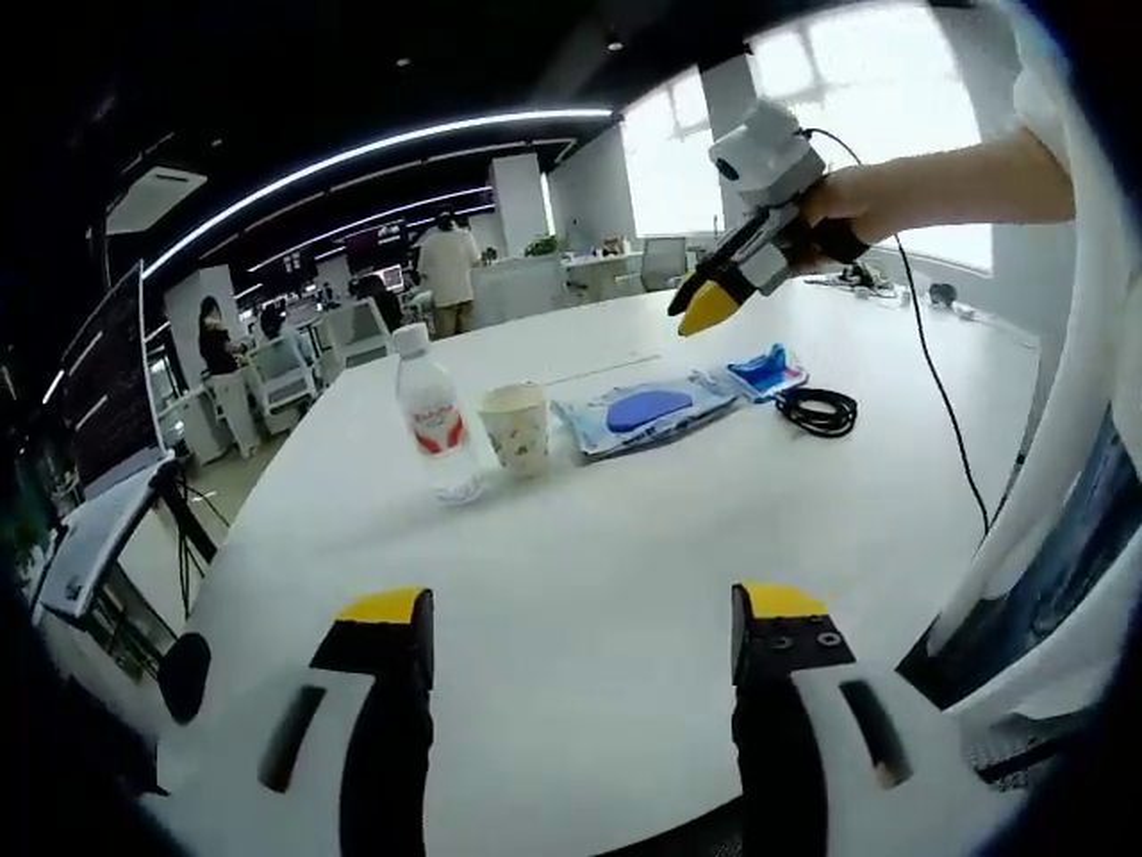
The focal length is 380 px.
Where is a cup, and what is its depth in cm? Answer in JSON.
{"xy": [513, 411], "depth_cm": 34.4}
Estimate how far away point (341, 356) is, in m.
2.42
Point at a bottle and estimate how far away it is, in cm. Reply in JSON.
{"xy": [425, 393], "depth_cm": 30.1}
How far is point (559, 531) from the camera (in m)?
0.31
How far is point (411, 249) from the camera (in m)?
2.98
